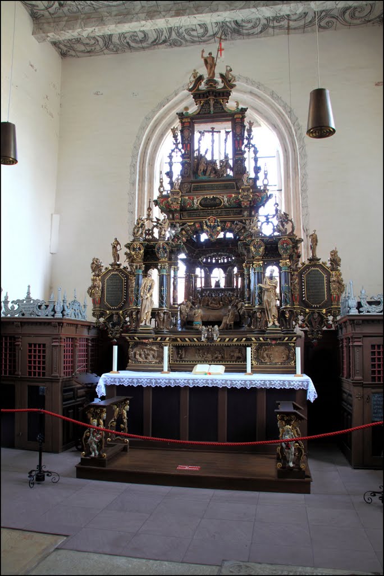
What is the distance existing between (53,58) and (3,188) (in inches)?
200

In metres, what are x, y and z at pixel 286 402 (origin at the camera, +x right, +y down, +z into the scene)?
(1.36, 1.65, 6.64)

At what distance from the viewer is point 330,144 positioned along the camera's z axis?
12.2 m

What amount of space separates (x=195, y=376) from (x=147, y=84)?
9503 millimetres

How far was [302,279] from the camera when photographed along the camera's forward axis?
334 inches

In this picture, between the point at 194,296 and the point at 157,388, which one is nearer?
the point at 157,388

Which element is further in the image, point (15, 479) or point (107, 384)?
point (107, 384)

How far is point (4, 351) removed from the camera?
842 centimetres

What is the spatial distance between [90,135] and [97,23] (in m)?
2.89

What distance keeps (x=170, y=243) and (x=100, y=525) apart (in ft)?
17.2

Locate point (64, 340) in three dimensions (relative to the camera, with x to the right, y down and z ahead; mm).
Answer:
(-2313, 955, 8375)

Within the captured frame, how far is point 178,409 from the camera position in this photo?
761cm

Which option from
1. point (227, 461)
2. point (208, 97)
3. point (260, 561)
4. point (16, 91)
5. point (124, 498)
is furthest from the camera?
point (16, 91)

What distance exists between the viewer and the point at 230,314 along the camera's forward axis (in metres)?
8.79

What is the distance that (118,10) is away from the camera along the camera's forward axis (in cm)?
1225

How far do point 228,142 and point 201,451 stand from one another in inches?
235

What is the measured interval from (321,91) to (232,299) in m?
4.40

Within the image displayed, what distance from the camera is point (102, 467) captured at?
6.19 metres

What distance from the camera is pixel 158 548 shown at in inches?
160

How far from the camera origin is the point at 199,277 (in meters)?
9.39

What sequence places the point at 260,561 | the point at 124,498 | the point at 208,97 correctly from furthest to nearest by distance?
the point at 208,97
the point at 124,498
the point at 260,561

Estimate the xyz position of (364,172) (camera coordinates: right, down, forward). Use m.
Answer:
(4.48, -2.98, 11.96)

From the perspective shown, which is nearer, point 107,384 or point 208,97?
point 107,384
